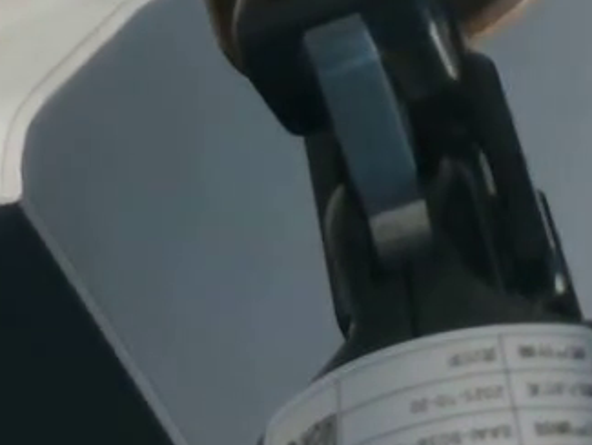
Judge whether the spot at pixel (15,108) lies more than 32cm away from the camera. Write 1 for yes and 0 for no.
1
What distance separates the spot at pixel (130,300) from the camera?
145cm
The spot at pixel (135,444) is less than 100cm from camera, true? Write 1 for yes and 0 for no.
0
